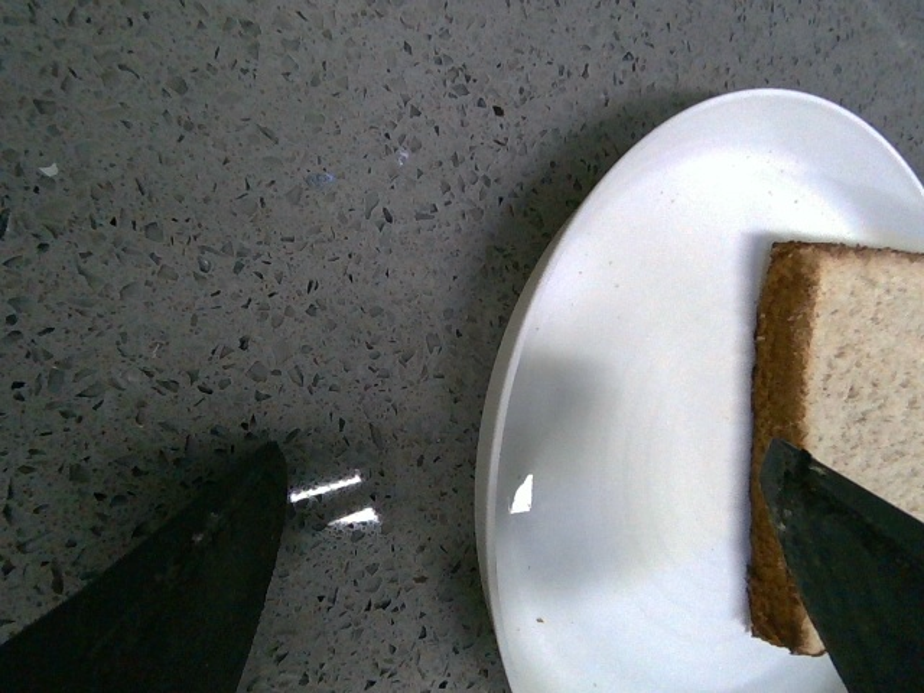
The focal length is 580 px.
Query: Does the bread lie closer than 8 in to the tips of the claw? (yes/no)
Result: Yes.
Query: The plate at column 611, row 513 — left of the gripper or not? (yes/no)
Result: No.
Query: How far in front of the tool tip does the plate sit along the gripper's pointing direction, ignoring sideways offset?
Result: 0.7 in.
Query: In the gripper's frame, what's the up/down move from the current aim to the plate?
Result: Down 1.2 in.
